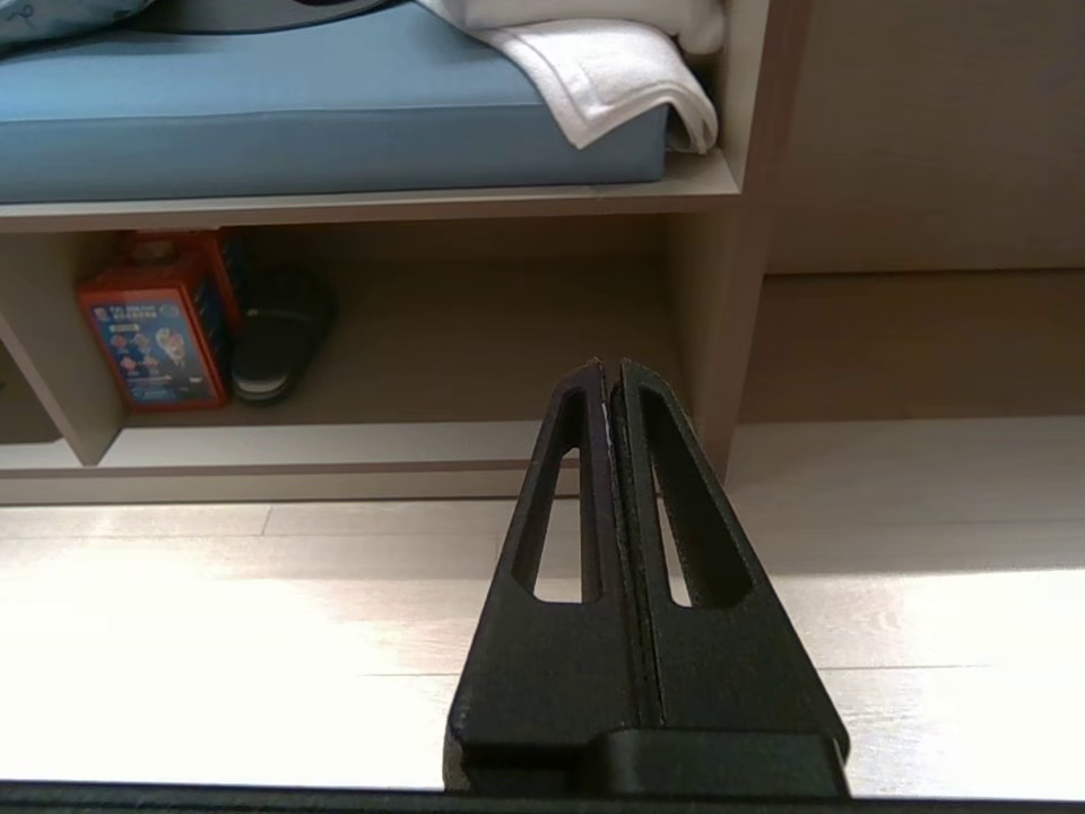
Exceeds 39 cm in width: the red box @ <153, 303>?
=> No
